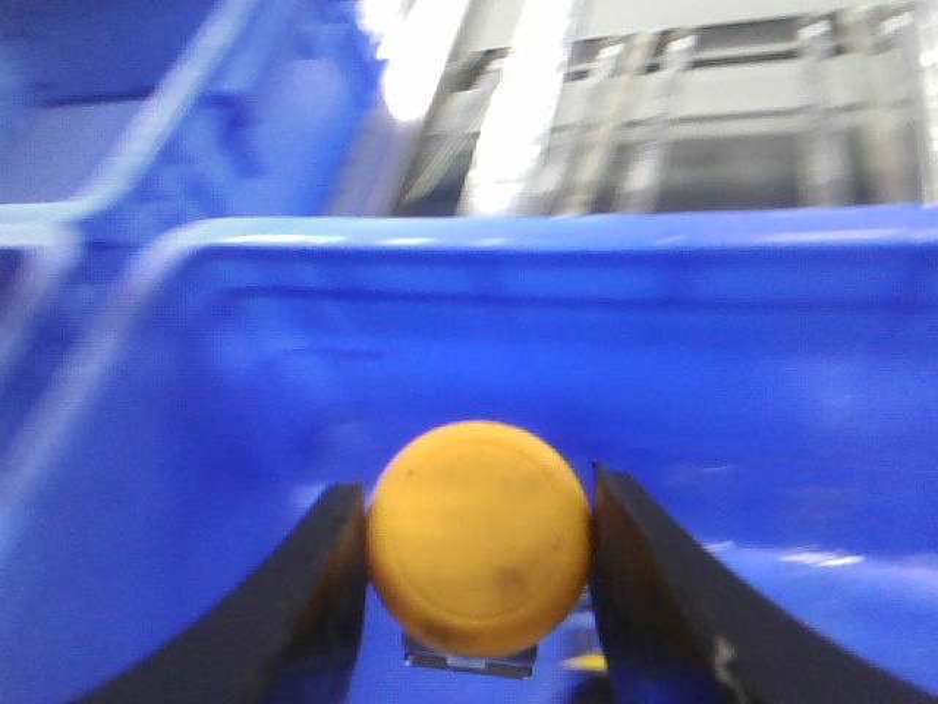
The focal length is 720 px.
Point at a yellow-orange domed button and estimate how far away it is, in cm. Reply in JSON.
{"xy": [479, 512], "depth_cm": 10.8}
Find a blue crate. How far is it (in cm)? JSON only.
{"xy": [743, 360], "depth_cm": 26.9}
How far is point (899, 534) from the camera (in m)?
0.301
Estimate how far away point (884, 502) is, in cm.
30.8
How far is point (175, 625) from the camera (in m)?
0.305
